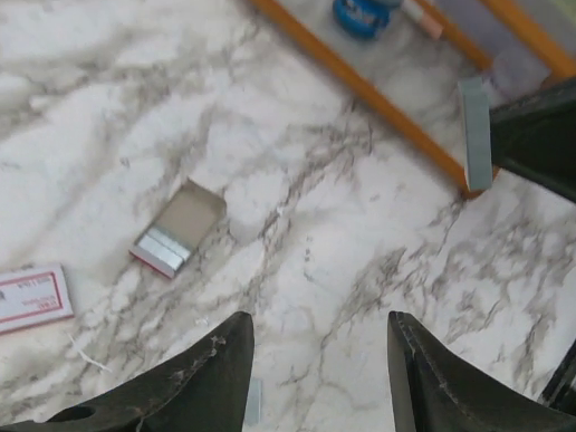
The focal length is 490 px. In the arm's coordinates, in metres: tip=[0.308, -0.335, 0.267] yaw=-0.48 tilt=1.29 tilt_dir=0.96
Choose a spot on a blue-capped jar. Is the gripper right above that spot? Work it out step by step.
Blue-capped jar: at (366, 20)
Spot straight below the gripper: (196, 402)
Offset right in the image ≈ 0.119 m
Offset up in the image ≈ 0.382 m
Image right, in the arm's axes = (cos(yaw), sin(yaw)) = (cos(-0.48), sin(-0.48)) = (0.887, -0.462)
Image up, in the arm's axes = (-sin(yaw), cos(yaw)) = (0.462, 0.887)
Move = offset right * image right + offset up * image up = 0.119 * (0.887, -0.462) + 0.382 * (0.462, 0.887) = (0.282, 0.284) m
Goal = tip + move = (0.308, -0.335) + (0.282, 0.284) = (0.590, -0.051) m
Distance to move = sqrt(0.282^2 + 0.284^2) = 0.400 m
Lined up (within 0.02 m)? 0.400 >= 0.02, so no
